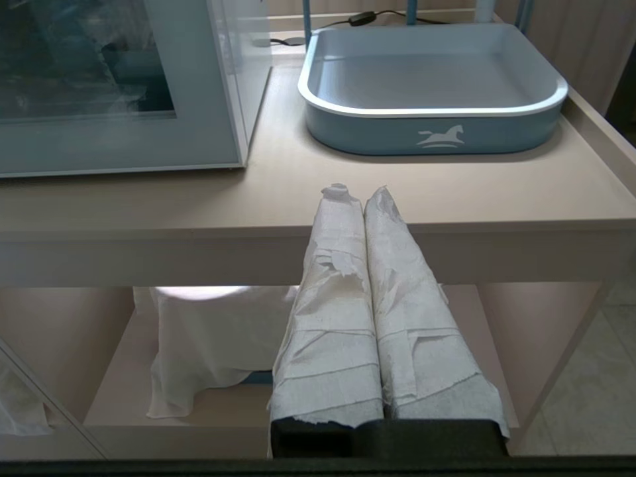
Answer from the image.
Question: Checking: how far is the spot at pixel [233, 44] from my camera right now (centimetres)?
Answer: 46.7 cm

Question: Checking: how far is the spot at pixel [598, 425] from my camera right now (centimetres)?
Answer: 122.1 cm

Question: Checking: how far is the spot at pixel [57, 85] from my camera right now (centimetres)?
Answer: 45.5 cm

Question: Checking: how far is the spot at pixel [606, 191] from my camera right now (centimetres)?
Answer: 46.5 cm

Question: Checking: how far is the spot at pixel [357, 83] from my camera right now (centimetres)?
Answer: 70.6 cm

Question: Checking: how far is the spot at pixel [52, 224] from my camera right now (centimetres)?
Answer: 47.1 cm

